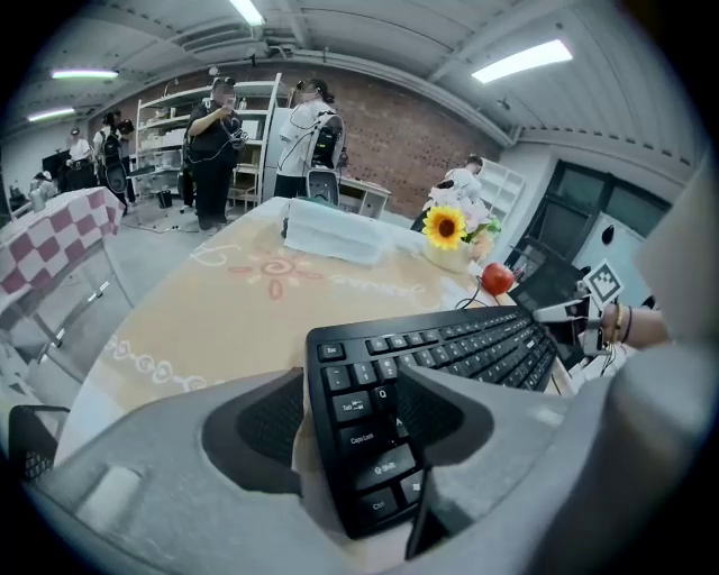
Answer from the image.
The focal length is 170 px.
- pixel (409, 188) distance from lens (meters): 2.80
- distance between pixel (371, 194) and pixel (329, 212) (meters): 2.75
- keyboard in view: yes
